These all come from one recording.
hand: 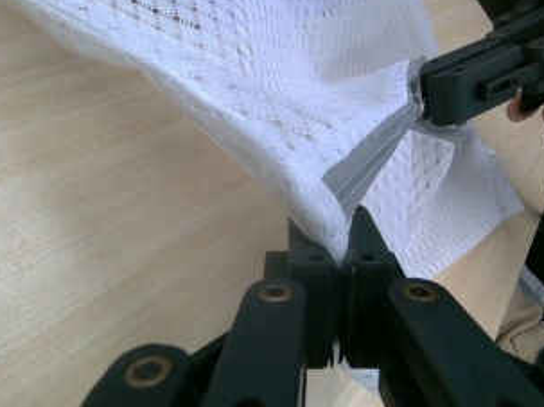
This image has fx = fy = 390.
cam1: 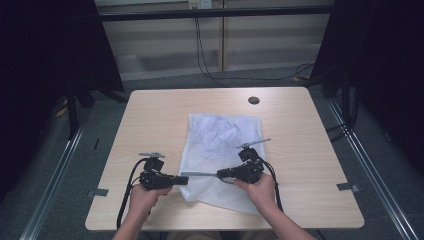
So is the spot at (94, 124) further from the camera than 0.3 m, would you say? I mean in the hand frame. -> no
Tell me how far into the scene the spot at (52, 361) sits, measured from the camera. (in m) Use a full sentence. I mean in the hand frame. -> From where the picture was taken, the spot at (52, 361) is about 0.109 m away.
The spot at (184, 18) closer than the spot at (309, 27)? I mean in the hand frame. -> yes
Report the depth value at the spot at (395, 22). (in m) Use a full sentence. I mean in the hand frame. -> Along the camera's viewing axis, the spot at (395, 22) is 0.259 m out.
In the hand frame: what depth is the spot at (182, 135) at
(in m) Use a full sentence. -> The z-distance from the camera to the spot at (182, 135) is 0.158 m.
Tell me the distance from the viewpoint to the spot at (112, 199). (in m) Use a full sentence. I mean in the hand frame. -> The picture puts the spot at (112, 199) at a depth of 0.134 m.
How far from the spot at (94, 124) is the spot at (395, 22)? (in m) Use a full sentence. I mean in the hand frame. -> The 3D distance between the spot at (395, 22) and the spot at (94, 124) comes to 0.211 m.
